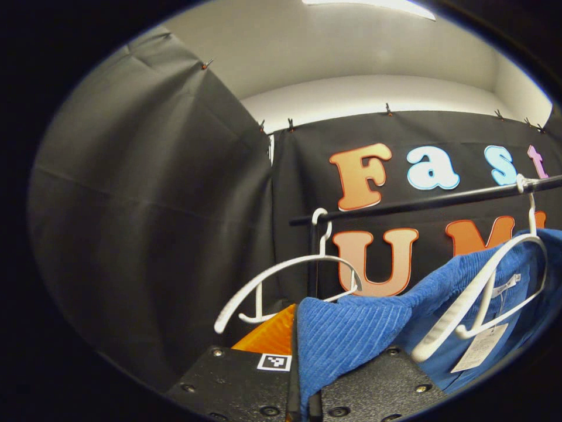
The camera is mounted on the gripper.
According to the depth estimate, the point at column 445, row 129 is 22 inches from the camera.
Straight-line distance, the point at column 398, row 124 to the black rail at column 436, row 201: 30 inches.
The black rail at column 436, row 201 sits 7 inches from the camera.
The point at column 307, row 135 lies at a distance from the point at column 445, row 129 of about 29 inches.
